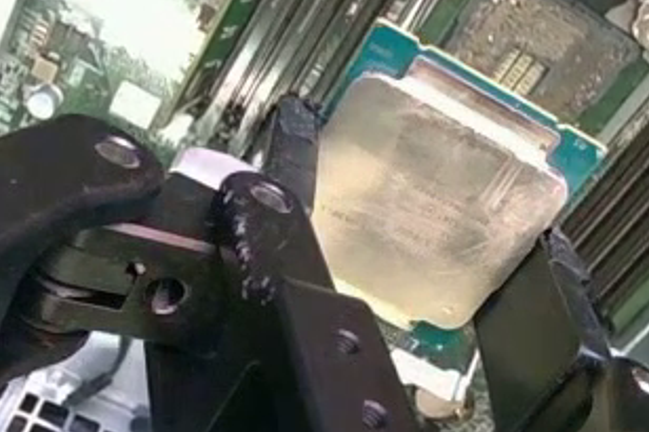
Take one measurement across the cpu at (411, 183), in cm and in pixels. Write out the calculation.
Actual size: about 4.2 cm
Edge pixels: (321, 131), (527, 250)
Size in pixels = sqrt((527 - 321)^2 + (250 - 131)^2) = 238 px
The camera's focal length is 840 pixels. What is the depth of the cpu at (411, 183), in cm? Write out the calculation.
Depth = focal length * actual size / size in pixels = 840 * 4.2 / 238 = 14.8 cm
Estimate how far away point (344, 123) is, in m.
0.136
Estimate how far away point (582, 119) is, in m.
0.256
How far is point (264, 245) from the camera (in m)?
0.101
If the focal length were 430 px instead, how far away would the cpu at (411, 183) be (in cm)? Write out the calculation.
Depth = focal length * actual size / size in pixels = 430 * 4.2 / 238 = 7.6 cm
